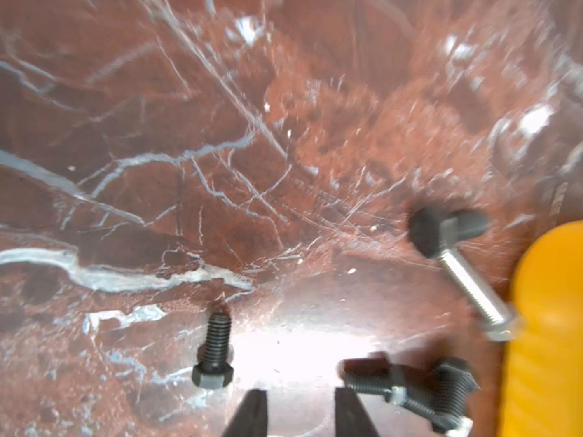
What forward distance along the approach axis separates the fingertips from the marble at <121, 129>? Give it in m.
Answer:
0.072 meters more.
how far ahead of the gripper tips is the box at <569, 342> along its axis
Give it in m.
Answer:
The box at <569, 342>: 0.040 meters.
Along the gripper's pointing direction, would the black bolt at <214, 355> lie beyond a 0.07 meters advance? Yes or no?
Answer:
no
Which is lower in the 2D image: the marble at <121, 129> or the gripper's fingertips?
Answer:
The gripper's fingertips are lower in the 2D image.
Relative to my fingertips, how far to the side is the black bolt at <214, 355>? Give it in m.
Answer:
0.042 meters left or so.
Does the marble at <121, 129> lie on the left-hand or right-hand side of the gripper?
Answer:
Should be left.
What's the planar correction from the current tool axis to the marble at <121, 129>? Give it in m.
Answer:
You'd move 0.081 meters left and 0.076 meters up.
